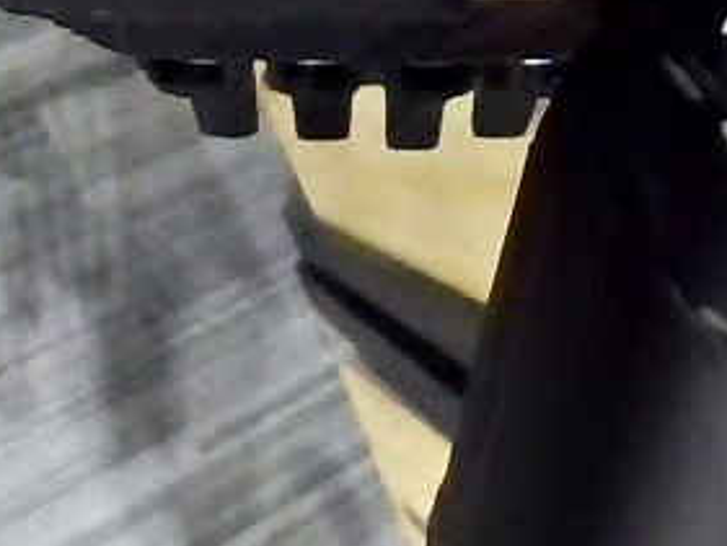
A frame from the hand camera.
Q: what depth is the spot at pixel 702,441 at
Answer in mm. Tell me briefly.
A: The estimated depth of the spot at pixel 702,441 from the camera is 50 mm.
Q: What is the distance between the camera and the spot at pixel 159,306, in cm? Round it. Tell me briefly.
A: The spot at pixel 159,306 is at a depth of 66 cm.
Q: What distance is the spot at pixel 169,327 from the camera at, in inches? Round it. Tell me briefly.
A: The camera is separated from the spot at pixel 169,327 by 26 in.
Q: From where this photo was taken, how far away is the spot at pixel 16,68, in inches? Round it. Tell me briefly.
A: Along the camera's viewing axis, the spot at pixel 16,68 is 22 in out.
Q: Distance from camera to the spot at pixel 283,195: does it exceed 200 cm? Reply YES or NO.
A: NO
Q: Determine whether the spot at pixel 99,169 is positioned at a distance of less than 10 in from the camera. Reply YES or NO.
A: NO
